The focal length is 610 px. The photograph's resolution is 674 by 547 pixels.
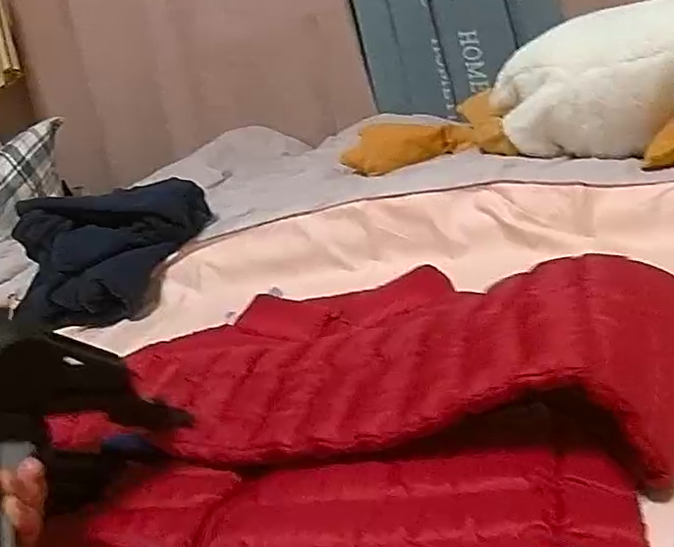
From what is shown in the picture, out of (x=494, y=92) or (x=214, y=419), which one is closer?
(x=214, y=419)

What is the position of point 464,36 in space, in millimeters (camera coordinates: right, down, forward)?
(274, -544, 1275)

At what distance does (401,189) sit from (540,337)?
459mm

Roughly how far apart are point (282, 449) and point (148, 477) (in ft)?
0.312

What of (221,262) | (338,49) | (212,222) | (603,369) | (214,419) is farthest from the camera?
(338,49)

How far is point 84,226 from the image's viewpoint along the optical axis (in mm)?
815

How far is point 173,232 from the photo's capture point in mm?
806

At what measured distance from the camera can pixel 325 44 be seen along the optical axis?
4.475 feet

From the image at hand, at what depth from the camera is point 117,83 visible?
1556mm

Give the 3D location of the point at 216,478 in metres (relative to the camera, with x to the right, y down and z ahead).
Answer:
(-0.068, 0.112, 0.317)

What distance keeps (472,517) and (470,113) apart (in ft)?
2.717

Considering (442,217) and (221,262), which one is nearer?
(442,217)

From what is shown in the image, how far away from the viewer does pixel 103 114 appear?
5.238ft

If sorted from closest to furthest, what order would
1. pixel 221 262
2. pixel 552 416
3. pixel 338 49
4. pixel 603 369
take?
1. pixel 603 369
2. pixel 552 416
3. pixel 221 262
4. pixel 338 49

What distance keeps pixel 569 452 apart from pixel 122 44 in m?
1.607

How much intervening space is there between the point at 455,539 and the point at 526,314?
12.6 centimetres

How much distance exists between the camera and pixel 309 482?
0.288 metres

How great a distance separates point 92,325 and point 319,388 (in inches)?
21.37

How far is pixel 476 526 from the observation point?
0.226 meters

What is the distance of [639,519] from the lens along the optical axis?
0.211m

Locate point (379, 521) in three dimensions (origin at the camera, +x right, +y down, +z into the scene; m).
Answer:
(0.018, 0.107, 0.245)

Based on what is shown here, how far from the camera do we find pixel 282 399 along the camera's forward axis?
0.346m

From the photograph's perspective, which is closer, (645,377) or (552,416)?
(645,377)
